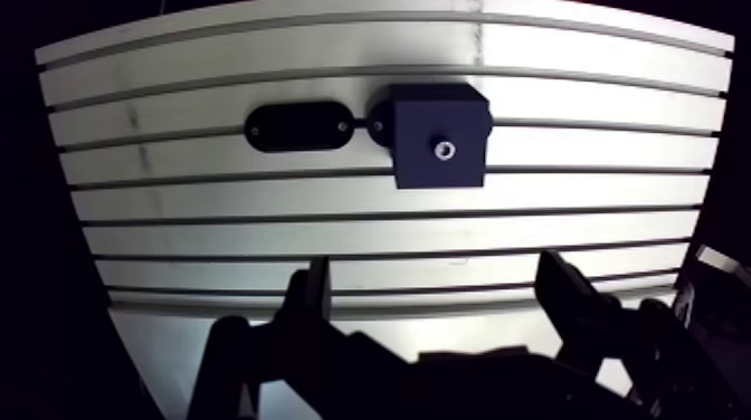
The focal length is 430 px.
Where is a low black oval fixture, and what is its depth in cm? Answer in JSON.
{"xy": [297, 126], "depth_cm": 38.5}
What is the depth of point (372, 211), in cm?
44.2
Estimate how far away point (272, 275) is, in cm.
48.4
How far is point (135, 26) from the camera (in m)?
0.349
